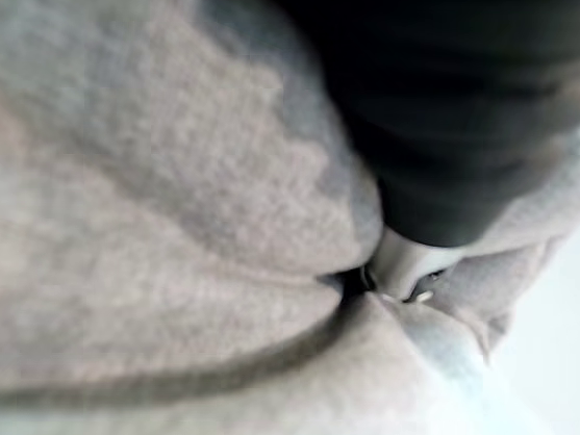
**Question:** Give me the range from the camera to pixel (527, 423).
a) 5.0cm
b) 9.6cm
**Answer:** b) 9.6cm

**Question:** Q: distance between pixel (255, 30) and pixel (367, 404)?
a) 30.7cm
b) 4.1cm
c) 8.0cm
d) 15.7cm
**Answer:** c) 8.0cm

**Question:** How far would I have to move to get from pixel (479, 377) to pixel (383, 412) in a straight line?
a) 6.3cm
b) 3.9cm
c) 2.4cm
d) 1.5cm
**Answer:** b) 3.9cm

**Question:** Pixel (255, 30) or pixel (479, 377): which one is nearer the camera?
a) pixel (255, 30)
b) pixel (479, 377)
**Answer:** a) pixel (255, 30)

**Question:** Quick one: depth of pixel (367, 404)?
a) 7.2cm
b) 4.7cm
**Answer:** a) 7.2cm

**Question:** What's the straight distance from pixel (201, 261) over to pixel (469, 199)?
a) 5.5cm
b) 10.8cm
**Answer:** a) 5.5cm

